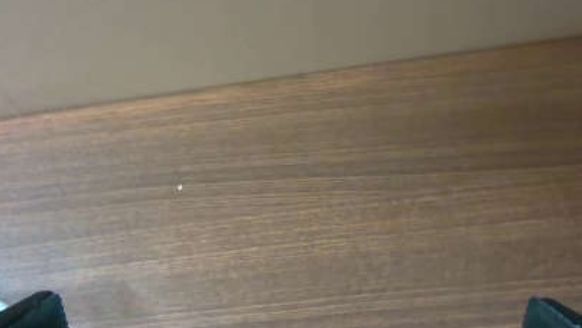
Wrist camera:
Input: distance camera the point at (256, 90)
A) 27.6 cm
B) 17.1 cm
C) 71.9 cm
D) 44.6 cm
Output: D)
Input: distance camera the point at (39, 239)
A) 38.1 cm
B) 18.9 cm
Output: A)
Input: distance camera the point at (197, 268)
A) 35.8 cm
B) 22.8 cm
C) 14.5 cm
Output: A)
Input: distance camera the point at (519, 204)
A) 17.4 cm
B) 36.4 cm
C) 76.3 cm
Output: B)
